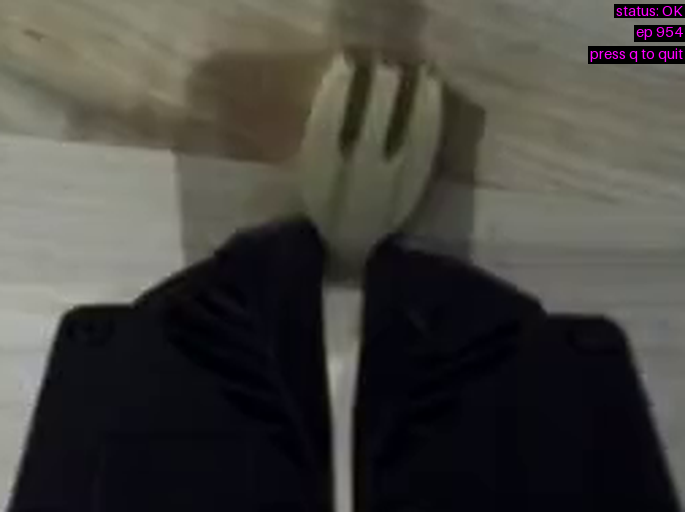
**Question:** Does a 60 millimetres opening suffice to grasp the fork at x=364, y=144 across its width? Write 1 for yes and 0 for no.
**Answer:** 1

